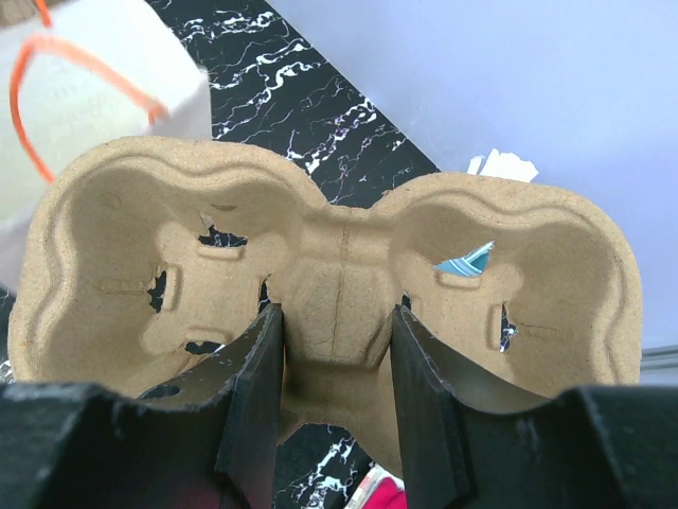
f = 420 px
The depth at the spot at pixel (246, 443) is 7.7 cm.
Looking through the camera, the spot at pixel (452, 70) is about 59.5 cm away.
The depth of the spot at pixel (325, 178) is 65.0 cm.
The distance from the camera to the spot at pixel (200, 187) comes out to 14.4 cm.
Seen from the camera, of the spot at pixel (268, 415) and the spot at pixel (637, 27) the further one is the spot at pixel (637, 27).
